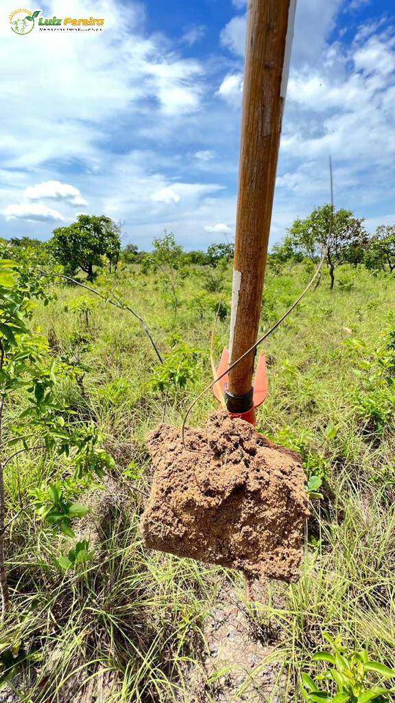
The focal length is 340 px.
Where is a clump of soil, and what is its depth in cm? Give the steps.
Position in the image: (227, 498)
Edge pixels: (148, 446), (300, 548)
Apparent size = √((300 − 148)² + (548 − 446)²) = 183 px
True size ≈ 20.5 cm
Depth = focal length × true size ÷ apparent size = 340 × 20.5 ÷ 183 = 38.1 cm
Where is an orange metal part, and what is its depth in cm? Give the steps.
Position in the image: (256, 385)
Edge pixels: (222, 352), (255, 422)
Apparent size = √((255 − 222)² + (422 − 352)²) = 77 px
True size ≈ 10.6 cm
Depth = focal length × true size ÷ apparent size = 340 × 10.6 ÷ 77 = 46.8 cm
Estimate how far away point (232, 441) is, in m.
0.403
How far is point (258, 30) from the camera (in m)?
0.278
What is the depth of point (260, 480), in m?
0.382
